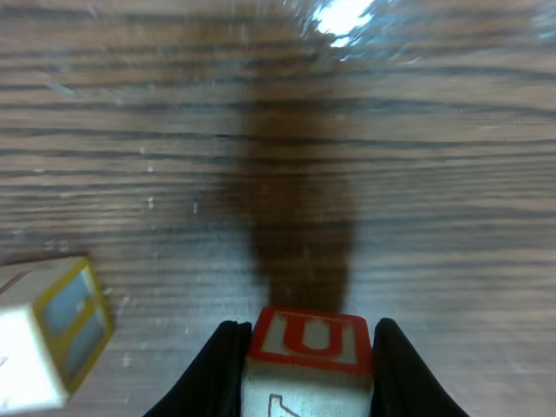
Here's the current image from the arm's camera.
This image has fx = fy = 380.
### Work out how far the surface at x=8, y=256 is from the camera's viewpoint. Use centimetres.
~12.0 cm

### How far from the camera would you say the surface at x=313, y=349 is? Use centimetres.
~8.1 cm

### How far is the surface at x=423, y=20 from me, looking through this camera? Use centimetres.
~9.5 cm

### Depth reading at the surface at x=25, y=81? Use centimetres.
~10.3 cm

